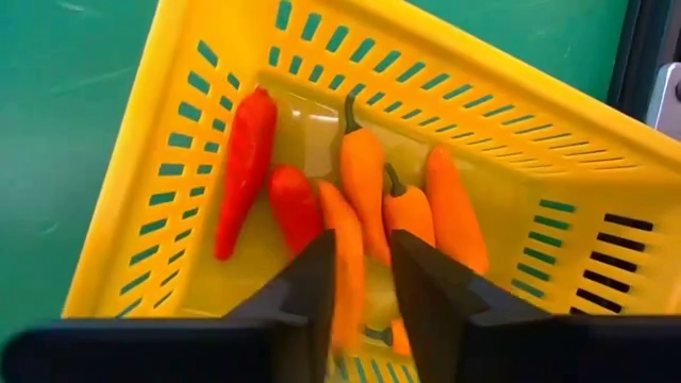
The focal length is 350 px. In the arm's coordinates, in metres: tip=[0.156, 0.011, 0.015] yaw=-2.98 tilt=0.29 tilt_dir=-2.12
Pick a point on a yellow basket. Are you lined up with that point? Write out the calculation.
Yellow basket: at (302, 94)
Where the gripper would land: (368, 244)
Error right in the picture ≈ -0.019 m
Error up in the picture ≈ 0.049 m
Picture right, in the arm's axes = (cos(yaw), sin(yaw)) = (cos(-2.98), sin(-2.98)) = (-0.987, -0.161)
Picture up, in the arm's axes = (-sin(yaw), cos(yaw)) = (0.161, -0.987)
Move = error right × picture right + error up × picture up = -0.019 × (-0.987, -0.161) + 0.049 × (0.161, -0.987) = (0.027, -0.045) m
Target = tip + move = (0.156, 0.011) + (0.027, -0.045) = (0.183, -0.034) m
Distance to move = √(0.027² + (-0.045)²) = 0.052 m
Lined up (within 0.02 m)? 0.052 ≥ 0.02, so no
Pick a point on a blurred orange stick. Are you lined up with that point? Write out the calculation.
Blurred orange stick: at (347, 266)
Where the gripper would land: (368, 244)
Error right in the picture ≈ -0.007 m
Error up in the picture ≈ -0.007 m
Picture right, in the arm's axes = (cos(yaw), sin(yaw)) = (cos(-2.98), sin(-2.98)) = (-0.987, -0.161)
Picture up, in the arm's axes = (-sin(yaw), cos(yaw)) = (0.161, -0.987)
Move = error right × picture right + error up × picture up = -0.007 × (-0.987, -0.161) + (-0.007) × (0.161, -0.987) = (0.006, 0.008) m
Target = tip + move = (0.156, 0.011) + (0.006, 0.008) = (0.162, 0.019) m
Distance to move = √(0.006² + 0.008²) = 0.010 m
Lined up (within 0.02 m)? 0.010 < 0.02, so yes
